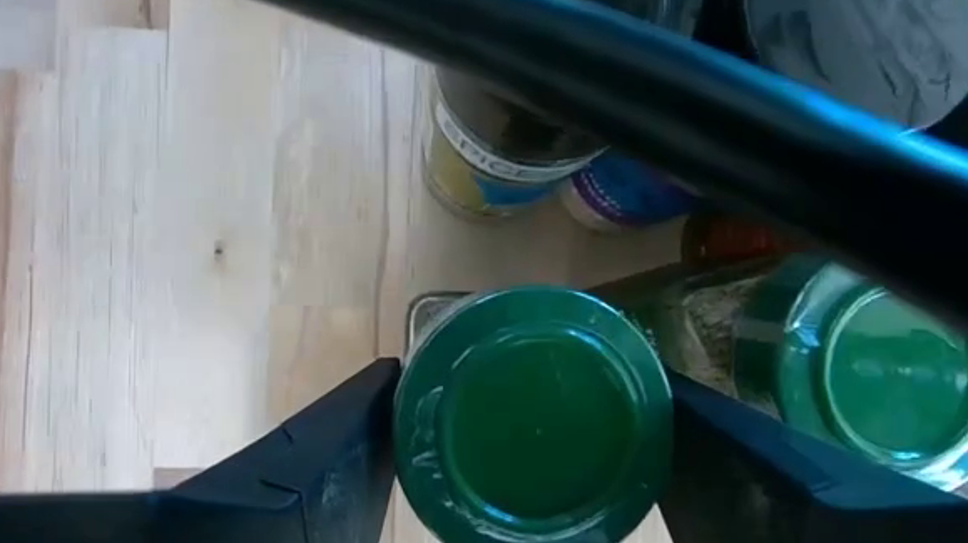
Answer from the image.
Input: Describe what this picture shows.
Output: A black gripper is around a container with a round green top above a light wooden surface, with several other containers nearby and a dark bar crossing the upper right.
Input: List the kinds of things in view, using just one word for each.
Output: Jars, gripper, bar, table
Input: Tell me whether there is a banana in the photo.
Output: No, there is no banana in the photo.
